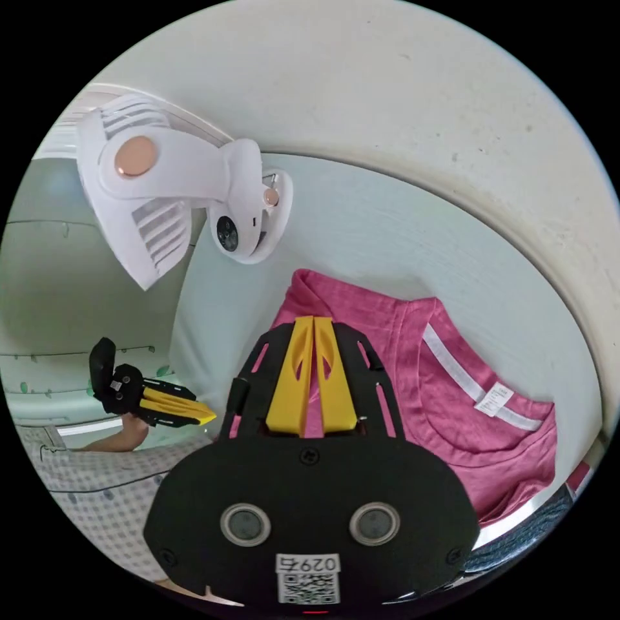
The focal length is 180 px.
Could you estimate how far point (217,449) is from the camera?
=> The camera is 4.3 centimeters from point (217,449).
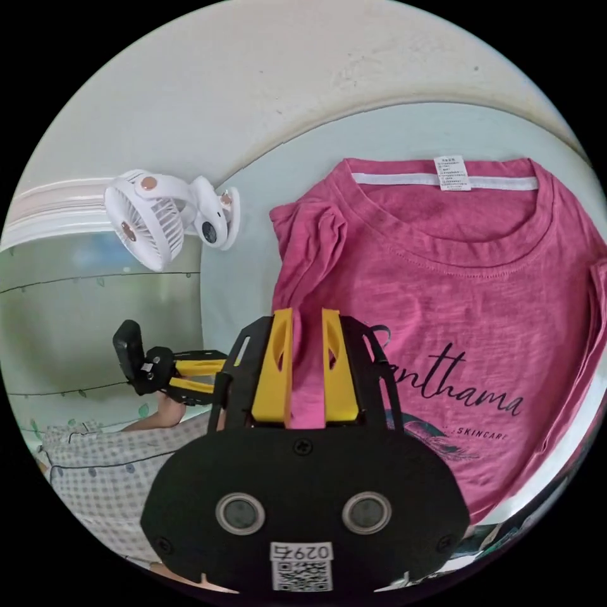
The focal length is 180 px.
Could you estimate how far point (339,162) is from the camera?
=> The camera is 20.3 centimeters from point (339,162).
